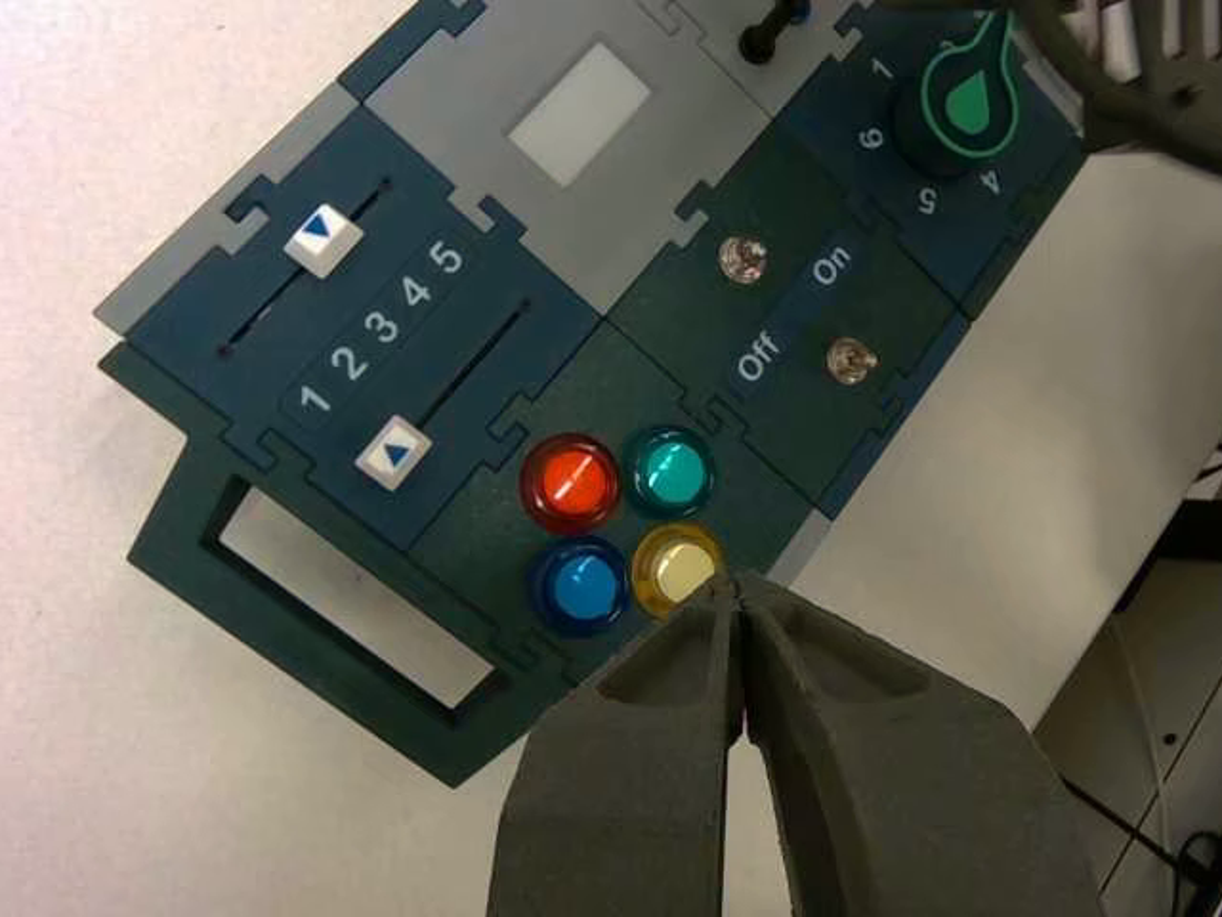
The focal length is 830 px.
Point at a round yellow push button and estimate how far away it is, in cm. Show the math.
Position in the image: (674, 568)
Endpoints: (634, 595), (706, 531)
Span in pixels = sqrt((706 - 634)^2 + (595 - 531)^2) = 96 px
Real span: about 3.2 cm
Distance from the camera = focal length * real span / span in pixels = 830 * 3.2 / 96 = 27.7 cm
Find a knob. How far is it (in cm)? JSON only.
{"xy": [963, 106], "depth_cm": 30.1}
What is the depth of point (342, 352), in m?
0.25
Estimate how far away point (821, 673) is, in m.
0.10
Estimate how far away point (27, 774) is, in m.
0.29
